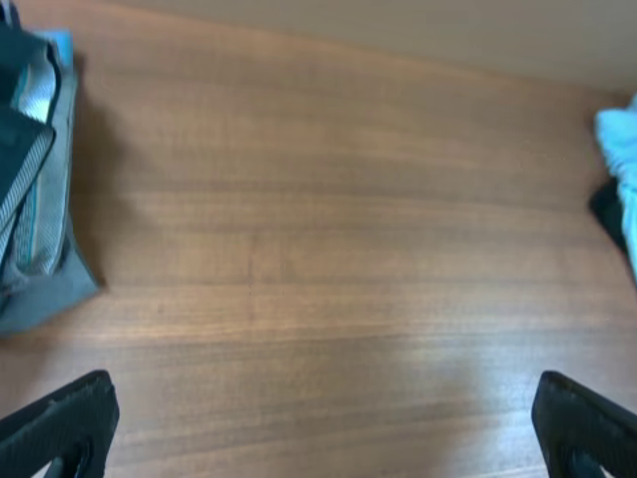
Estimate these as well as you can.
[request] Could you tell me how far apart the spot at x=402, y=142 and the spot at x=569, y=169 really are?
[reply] The distance is about 25.6 centimetres.
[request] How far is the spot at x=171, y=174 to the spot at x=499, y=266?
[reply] roughly 36.0 centimetres
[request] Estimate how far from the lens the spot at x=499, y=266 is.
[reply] Roughly 47.7 centimetres.
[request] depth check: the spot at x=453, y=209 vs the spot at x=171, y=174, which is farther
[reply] I'd go with the spot at x=453, y=209.
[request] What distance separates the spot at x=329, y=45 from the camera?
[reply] 54.7 centimetres from the camera.
